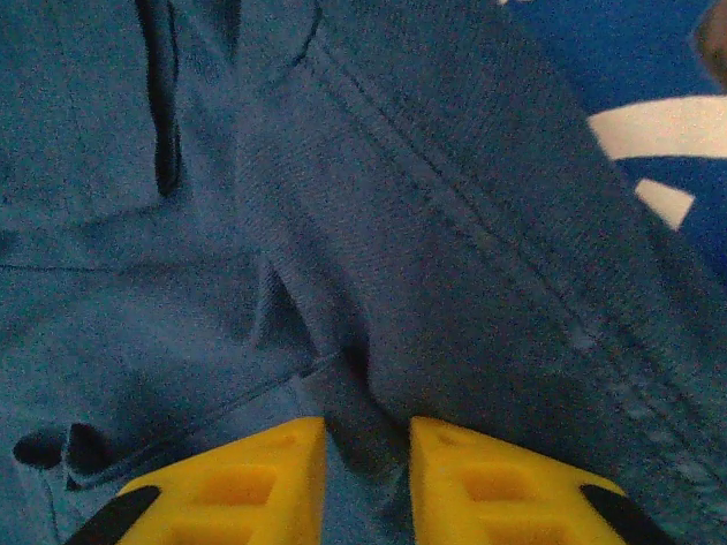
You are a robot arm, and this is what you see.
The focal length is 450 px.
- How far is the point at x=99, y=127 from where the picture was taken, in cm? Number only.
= 10.0
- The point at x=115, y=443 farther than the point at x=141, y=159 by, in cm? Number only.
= 2.5
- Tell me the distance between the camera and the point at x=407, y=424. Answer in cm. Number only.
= 8.7
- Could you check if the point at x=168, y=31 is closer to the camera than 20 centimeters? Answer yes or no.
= Yes.
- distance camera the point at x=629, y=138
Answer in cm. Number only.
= 6.1
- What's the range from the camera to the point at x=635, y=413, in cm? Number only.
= 6.6
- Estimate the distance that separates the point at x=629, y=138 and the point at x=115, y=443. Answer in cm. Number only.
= 14.0
